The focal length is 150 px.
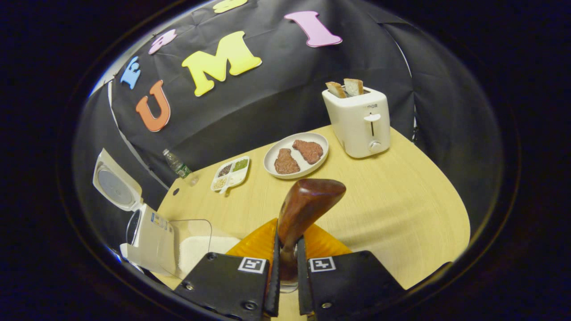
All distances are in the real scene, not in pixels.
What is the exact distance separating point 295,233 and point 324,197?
4.3cm

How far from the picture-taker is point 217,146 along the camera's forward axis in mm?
685

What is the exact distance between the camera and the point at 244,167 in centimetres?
48.9

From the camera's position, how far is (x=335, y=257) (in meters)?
0.064

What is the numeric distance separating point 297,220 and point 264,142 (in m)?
0.636

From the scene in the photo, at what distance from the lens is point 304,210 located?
0.074m

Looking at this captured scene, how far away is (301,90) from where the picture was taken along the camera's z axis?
21.38 inches

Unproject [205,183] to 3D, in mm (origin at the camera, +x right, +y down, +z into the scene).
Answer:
(-349, 95, 538)

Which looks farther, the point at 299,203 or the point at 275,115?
the point at 275,115

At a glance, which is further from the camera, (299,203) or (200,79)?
(200,79)

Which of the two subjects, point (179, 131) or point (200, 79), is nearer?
point (200, 79)

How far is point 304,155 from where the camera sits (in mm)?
399

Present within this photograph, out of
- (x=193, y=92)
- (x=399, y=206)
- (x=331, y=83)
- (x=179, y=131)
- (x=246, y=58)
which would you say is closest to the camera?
(x=399, y=206)

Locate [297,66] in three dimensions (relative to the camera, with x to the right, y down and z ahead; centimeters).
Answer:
(4.5, -46.7, 47.5)

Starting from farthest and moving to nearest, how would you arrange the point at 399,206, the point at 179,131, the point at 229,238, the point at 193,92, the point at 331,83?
the point at 179,131, the point at 193,92, the point at 331,83, the point at 229,238, the point at 399,206

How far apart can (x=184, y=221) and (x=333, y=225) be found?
0.457m

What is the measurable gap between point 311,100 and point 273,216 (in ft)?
1.782

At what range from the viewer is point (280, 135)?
2.188 ft

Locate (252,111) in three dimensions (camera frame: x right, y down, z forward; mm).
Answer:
(-158, -267, 594)

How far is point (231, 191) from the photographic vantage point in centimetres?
42.1

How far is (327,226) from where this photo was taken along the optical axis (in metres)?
0.226

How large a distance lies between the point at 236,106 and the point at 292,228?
0.643 meters

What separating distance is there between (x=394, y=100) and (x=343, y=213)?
2.410 feet
